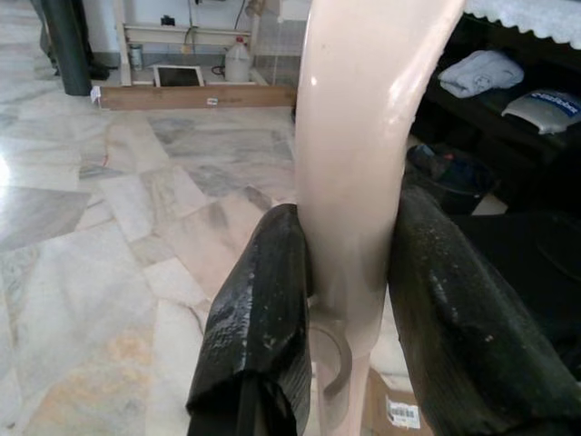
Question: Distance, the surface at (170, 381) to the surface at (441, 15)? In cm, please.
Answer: About 87.6 centimeters

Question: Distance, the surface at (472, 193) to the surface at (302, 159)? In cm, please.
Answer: About 111.4 centimeters

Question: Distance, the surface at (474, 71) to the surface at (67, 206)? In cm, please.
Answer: About 136.5 centimeters

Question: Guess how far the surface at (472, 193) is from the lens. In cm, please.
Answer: About 105.9 centimeters

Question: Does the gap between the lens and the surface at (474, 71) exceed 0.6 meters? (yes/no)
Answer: Yes

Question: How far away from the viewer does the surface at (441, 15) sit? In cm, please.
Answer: About 6.1 centimeters

